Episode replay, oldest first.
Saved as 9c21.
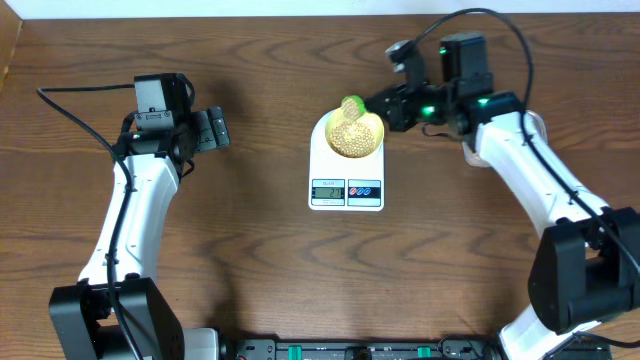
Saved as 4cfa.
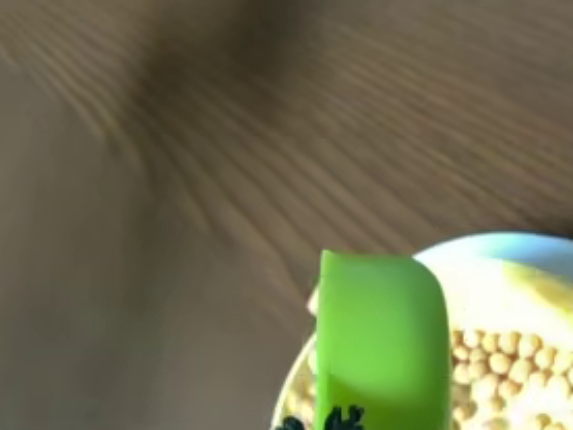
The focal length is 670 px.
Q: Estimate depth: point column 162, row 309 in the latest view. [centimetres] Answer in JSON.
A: {"value_cm": 38.2}
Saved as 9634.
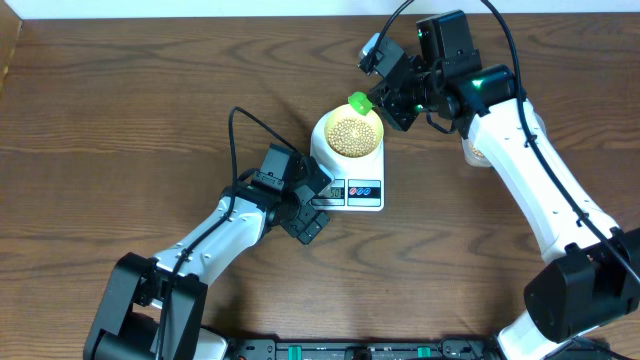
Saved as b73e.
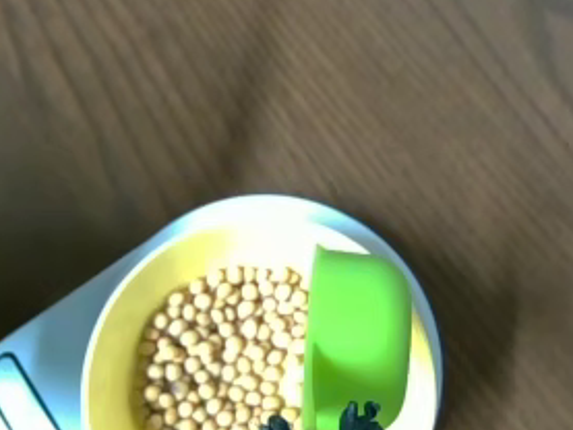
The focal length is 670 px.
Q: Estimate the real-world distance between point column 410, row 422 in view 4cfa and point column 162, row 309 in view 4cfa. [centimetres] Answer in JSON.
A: {"value_cm": 28.7}
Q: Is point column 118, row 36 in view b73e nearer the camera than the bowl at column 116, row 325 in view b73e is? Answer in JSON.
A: {"value": false}
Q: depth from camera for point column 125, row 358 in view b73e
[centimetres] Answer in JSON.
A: {"value_cm": 24.6}
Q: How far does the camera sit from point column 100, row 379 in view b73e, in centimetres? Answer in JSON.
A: {"value_cm": 23.1}
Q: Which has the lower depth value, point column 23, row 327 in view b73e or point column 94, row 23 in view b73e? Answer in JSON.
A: {"value": "point column 23, row 327 in view b73e"}
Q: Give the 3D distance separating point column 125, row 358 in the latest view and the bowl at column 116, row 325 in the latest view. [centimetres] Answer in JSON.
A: {"value_cm": 1.6}
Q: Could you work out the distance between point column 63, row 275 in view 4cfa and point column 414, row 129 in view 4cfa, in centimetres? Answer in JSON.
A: {"value_cm": 25.2}
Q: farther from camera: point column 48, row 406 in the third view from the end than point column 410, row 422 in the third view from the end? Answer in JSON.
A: {"value": true}
